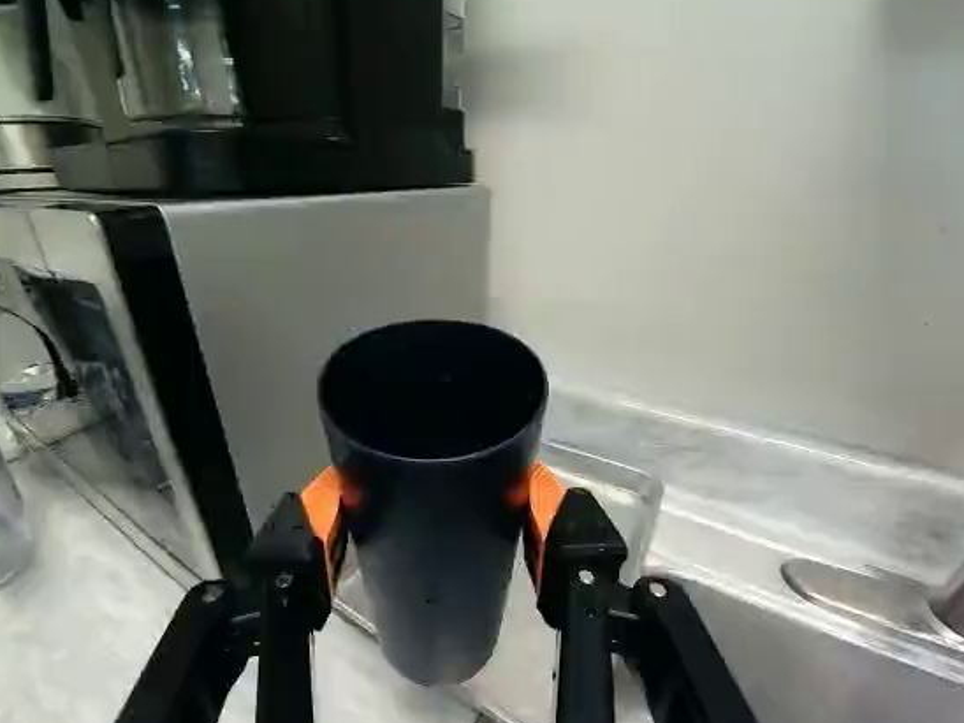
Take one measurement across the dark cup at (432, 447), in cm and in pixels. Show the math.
Real span ≈ 16.8 cm
Opposite edges: (432, 321), (432, 683)
Apparent span = 683 - 321 = 362 px
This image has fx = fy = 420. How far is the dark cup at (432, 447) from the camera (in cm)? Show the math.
Distance from the camera = focal length * real span / apparent span = 420 * 16.8 / 362 = 19.5 cm
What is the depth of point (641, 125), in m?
0.404
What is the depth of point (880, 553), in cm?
40.1
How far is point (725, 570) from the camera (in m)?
0.396
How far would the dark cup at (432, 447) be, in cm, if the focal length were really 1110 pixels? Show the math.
Distance from the camera = focal length * real span / apparent span = 1110 * 16.8 / 362 = 51.5 cm
